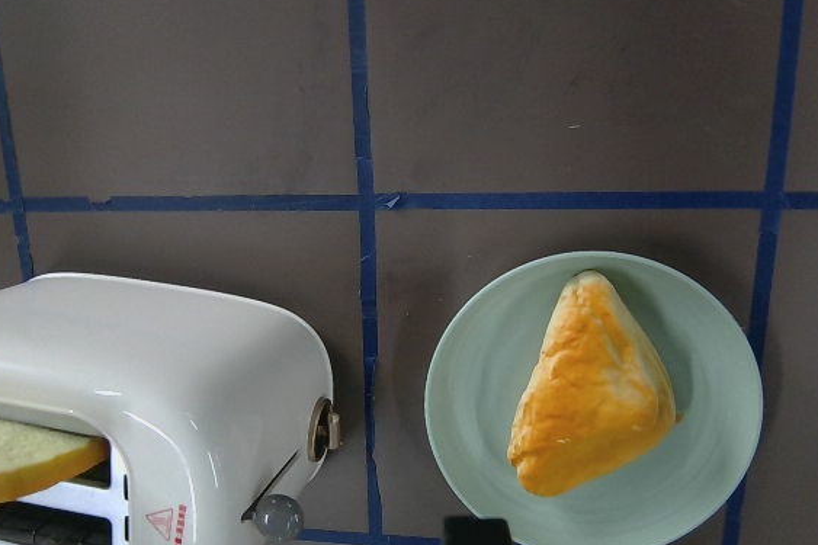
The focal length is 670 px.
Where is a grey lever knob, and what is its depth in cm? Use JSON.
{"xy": [278, 518], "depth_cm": 32.7}
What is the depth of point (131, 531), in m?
0.311
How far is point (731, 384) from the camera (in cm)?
39.6
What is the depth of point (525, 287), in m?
0.403
